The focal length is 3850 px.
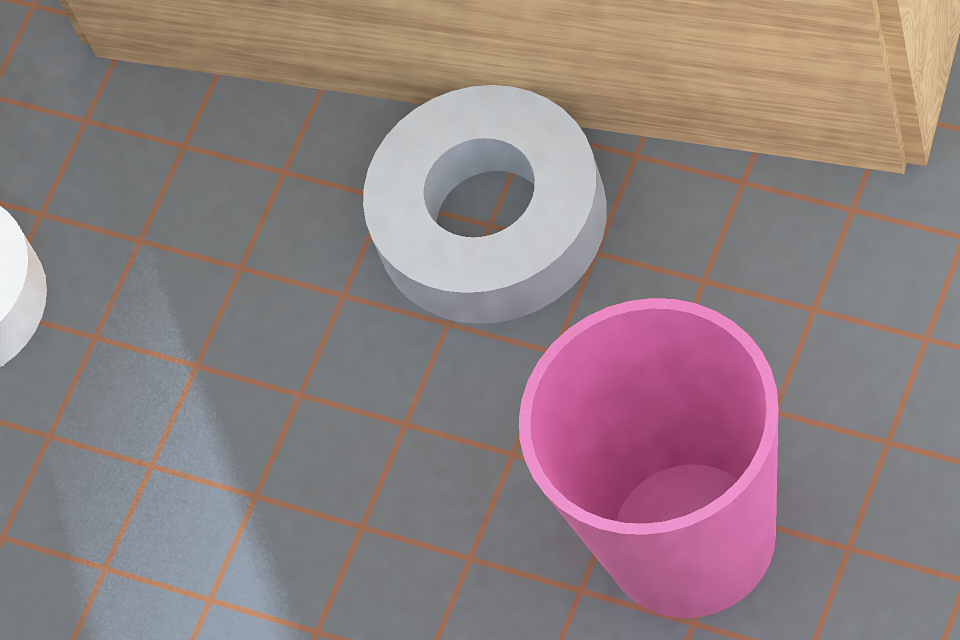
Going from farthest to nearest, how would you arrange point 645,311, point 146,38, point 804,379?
point 146,38, point 804,379, point 645,311

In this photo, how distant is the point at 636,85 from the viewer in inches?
42.46

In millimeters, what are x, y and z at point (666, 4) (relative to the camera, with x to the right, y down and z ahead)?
(50, -85, 1033)

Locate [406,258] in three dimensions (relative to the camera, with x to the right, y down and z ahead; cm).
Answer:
(-2.1, -1.7, 107.9)

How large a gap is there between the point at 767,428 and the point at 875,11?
0.12m

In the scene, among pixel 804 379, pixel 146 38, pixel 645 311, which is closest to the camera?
pixel 645 311

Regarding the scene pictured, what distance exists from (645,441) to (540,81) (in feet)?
0.39

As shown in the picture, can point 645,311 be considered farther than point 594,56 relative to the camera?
No

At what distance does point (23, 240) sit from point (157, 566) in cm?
10.6

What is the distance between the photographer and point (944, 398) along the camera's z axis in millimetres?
1049

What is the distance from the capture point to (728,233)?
1.08 meters

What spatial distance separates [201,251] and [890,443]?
0.693ft

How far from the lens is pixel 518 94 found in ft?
3.60

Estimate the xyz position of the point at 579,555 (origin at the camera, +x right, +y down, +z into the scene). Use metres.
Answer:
(0.027, 0.064, 1.048)

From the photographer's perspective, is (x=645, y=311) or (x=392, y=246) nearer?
(x=645, y=311)

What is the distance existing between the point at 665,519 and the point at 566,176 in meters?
0.10

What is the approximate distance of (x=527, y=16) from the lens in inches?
41.71

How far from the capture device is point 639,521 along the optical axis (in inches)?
41.12

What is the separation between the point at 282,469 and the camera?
3.533 ft

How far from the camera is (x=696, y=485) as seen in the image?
1046 mm

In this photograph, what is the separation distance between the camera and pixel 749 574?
1020 millimetres

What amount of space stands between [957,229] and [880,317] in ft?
0.11
